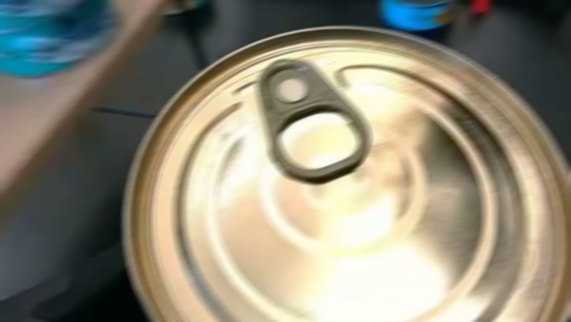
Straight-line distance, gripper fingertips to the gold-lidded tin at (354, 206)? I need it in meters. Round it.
0.03 metres

